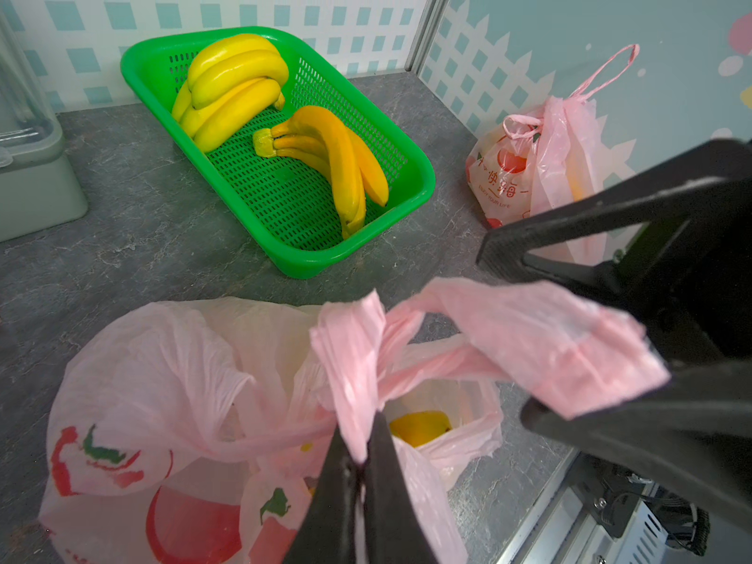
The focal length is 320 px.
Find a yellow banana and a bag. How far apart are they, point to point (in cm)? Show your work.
Yellow banana: at (257, 63), depth ~ 43.3 cm
Bag: at (530, 163), depth ~ 46.0 cm
Offset in the image plane ~ 40.7 cm
Depth offset = 46.0 - 43.3 = 2.7 cm
Distance = sqrt(offset in the image plane**2 + depth offset**2) = sqrt(40.7**2 + 2.7**2) = 40.8 cm
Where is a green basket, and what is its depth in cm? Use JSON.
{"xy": [276, 194], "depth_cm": 45.6}
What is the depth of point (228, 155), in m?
0.468
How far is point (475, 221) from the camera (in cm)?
55.3
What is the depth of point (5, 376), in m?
0.275
